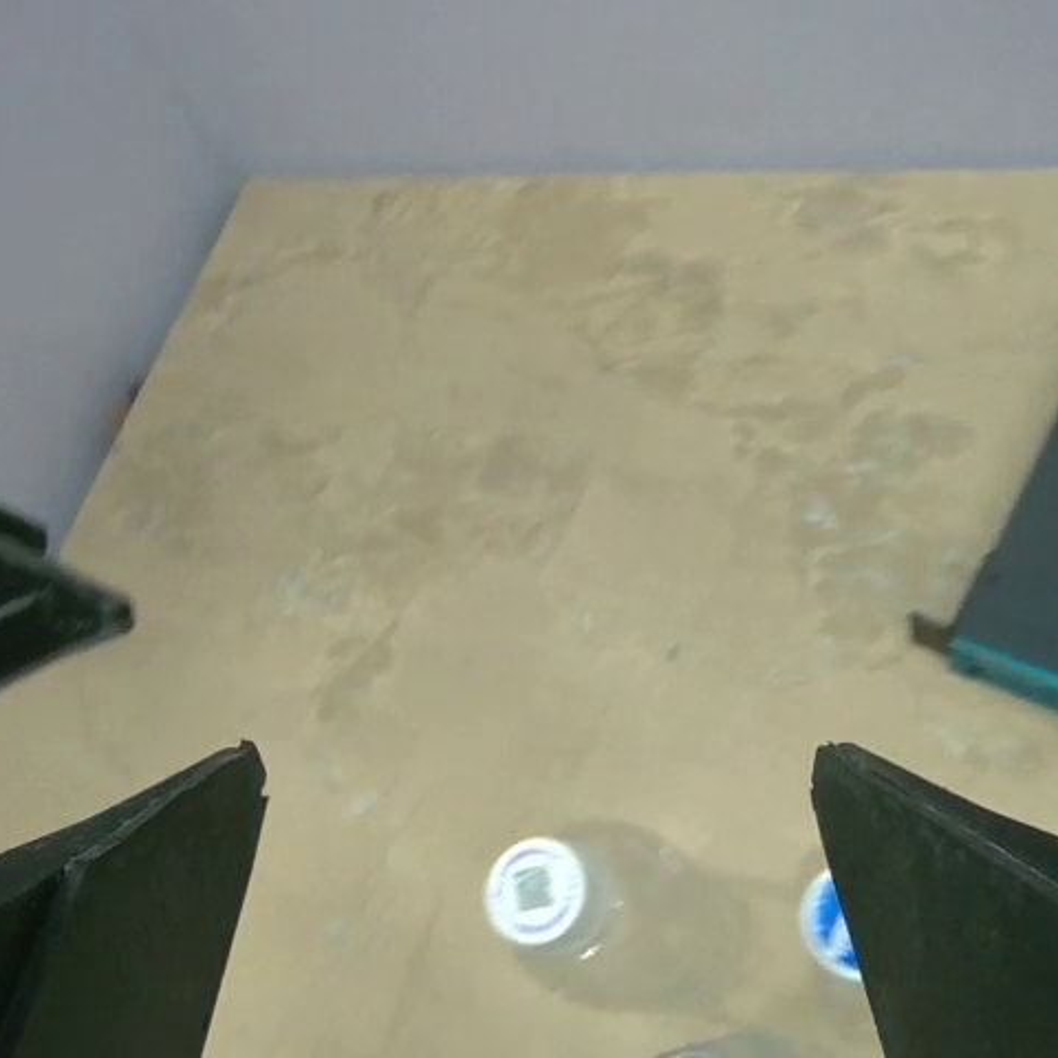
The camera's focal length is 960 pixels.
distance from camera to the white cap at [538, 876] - 269 millimetres
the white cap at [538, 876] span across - 30 millimetres
